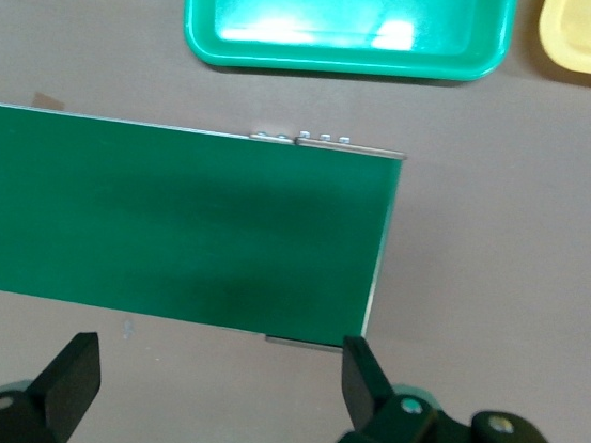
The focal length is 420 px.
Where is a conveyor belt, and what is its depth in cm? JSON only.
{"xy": [143, 227], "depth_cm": 31.6}
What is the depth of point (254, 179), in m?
0.30
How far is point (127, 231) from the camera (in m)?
0.32
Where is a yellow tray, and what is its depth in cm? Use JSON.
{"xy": [570, 13], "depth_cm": 32.5}
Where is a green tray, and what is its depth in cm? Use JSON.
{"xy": [345, 1], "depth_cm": 33.8}
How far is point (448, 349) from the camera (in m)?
0.39
